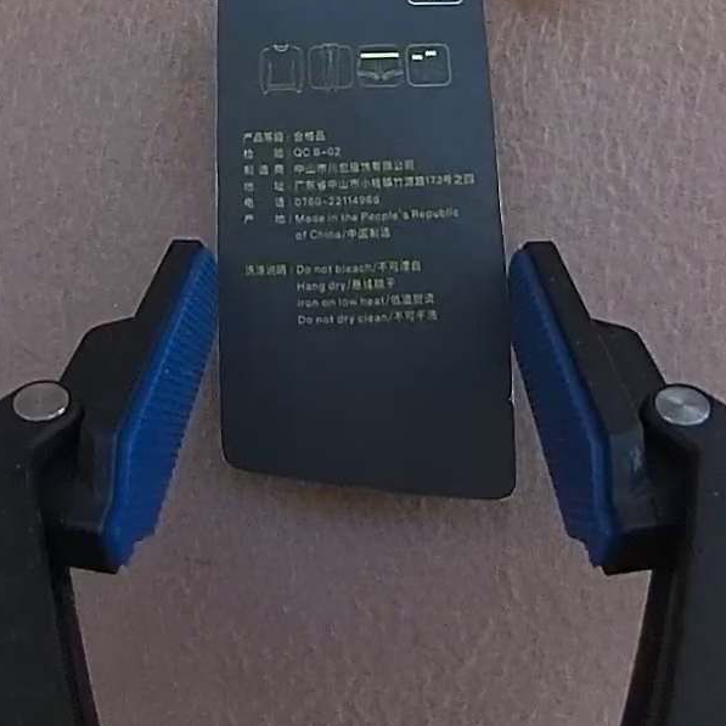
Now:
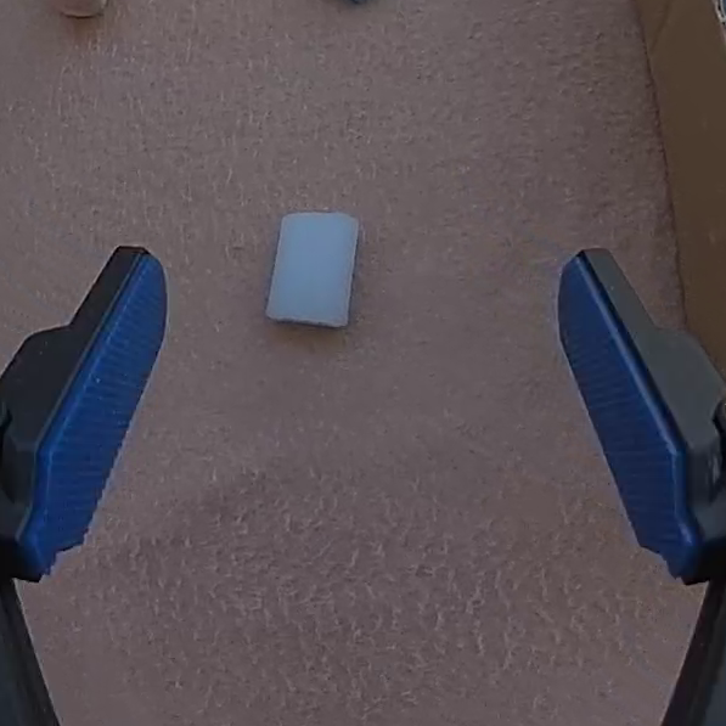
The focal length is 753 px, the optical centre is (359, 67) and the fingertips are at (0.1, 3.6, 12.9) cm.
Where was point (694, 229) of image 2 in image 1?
out of view
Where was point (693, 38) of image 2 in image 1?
out of view
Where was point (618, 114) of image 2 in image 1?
out of view
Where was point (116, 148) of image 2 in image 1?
[573, 220]
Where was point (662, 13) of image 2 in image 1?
out of view
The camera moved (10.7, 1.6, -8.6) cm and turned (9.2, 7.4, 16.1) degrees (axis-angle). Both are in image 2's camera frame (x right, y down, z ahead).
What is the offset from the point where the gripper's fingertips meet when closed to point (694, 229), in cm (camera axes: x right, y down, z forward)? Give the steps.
Match in image 1: out of view, so can't triangulate
Depth by eye ≈ 17.9 cm
Right of the camera ≈ 8.7 cm
Down from the camera ≈ 4.2 cm
Offset = (right, down, depth) - fingertips = (8.7, 4.2, 17.9) - (0.1, 3.6, 12.9) = (8.6, 0.6, 5.0) cm
Is that point where the fingertips would close? no
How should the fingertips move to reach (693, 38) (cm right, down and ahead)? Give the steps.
Match in image 1: out of view, so can't triangulate
Depth by eye ≈ 17.4 cm
Right of the camera ≈ 8.3 cm
Down from the camera ≈ -0.7 cm
Offset = (right, down, depth) - fingertips = (8.3, -0.7, 17.4) - (0.1, 3.6, 12.9) = (8.2, -4.3, 4.5) cm
Is that point where the fingertips would close? no
